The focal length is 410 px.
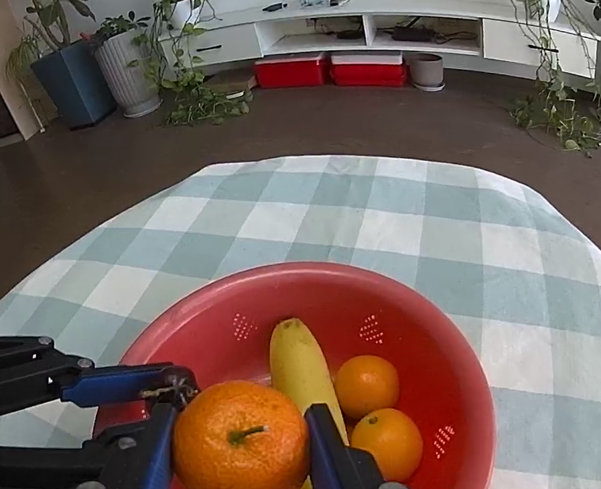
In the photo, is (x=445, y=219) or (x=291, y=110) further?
(x=291, y=110)

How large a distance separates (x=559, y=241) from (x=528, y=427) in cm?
18.2

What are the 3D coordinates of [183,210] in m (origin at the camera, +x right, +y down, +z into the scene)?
(-0.118, -0.036, 0.411)

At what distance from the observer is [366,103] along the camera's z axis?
5.695ft

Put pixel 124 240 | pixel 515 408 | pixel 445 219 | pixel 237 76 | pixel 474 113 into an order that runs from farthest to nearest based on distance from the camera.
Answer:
1. pixel 237 76
2. pixel 474 113
3. pixel 124 240
4. pixel 445 219
5. pixel 515 408

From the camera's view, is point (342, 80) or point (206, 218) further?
point (342, 80)

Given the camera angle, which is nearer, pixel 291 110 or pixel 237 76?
pixel 291 110

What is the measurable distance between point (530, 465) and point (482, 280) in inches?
5.63

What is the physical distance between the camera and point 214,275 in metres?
0.334

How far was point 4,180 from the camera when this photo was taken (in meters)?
2.004

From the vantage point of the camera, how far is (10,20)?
2.081 m

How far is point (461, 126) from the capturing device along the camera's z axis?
4.930 ft

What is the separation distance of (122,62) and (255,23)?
74.5 cm

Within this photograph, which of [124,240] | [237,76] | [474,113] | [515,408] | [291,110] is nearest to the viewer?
[515,408]

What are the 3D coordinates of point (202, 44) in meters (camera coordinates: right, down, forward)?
(-0.428, -0.979, 1.780)

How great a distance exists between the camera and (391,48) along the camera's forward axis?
164.4 centimetres

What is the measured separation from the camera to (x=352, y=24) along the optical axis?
1.849 meters

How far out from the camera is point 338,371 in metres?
0.219

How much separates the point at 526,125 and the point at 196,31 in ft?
4.909

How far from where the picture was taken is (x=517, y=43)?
136.9cm

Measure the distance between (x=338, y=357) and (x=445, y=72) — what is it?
6.924ft

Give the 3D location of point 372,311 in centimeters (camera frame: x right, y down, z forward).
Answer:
(4.2, 3.7, 23.2)

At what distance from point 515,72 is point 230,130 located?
1.480 m
